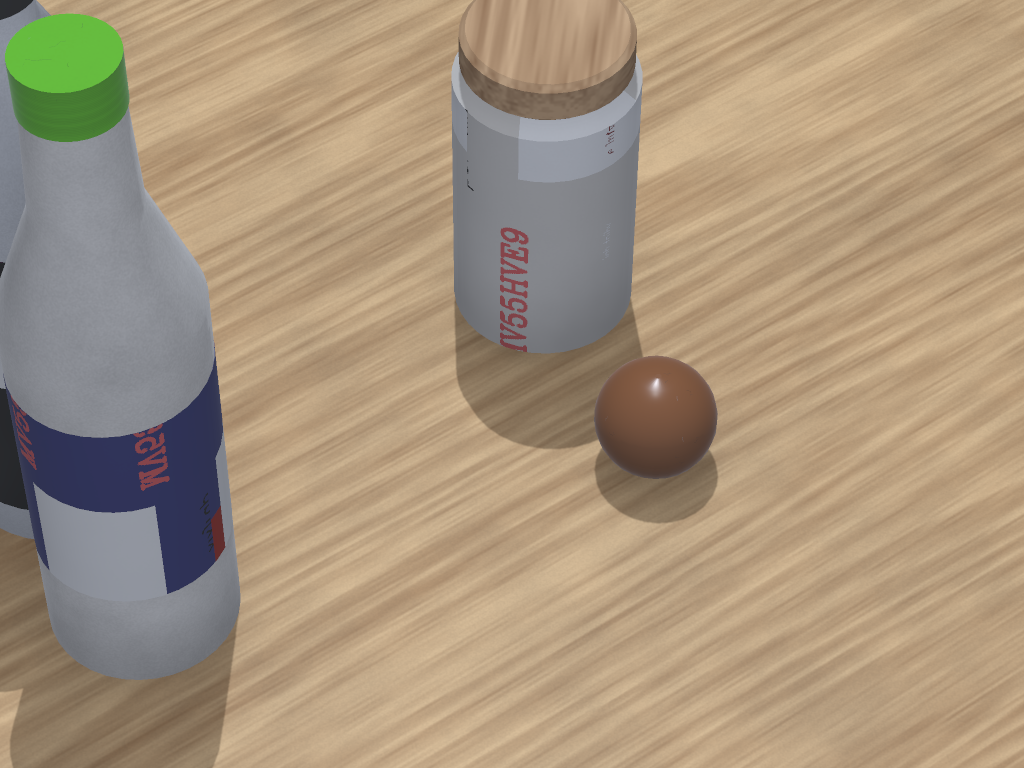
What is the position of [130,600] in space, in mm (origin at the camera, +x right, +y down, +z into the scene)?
(-113, 64, 863)

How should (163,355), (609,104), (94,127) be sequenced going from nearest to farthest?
(94,127) → (163,355) → (609,104)

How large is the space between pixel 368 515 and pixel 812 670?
0.497ft

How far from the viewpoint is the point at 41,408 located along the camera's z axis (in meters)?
0.80

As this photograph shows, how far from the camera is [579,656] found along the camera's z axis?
90.0 cm

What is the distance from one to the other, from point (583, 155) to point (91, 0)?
27.4 centimetres

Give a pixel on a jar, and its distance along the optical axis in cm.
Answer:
(545, 169), 91.0 cm

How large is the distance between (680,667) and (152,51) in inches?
13.25

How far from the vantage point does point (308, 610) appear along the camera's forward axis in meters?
0.91

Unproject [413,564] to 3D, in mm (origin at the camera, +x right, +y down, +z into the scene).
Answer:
(-31, 57, 923)

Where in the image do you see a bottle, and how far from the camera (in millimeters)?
(111, 374), 789 millimeters

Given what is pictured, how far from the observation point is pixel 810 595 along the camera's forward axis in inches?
36.06

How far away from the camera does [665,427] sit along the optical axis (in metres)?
0.92

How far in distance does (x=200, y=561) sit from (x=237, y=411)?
0.11 meters

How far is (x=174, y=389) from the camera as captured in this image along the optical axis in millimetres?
805

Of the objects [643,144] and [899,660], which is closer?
[899,660]

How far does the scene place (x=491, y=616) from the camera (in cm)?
91.0

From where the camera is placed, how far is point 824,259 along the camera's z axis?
101.3 centimetres

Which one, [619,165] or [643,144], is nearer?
[619,165]
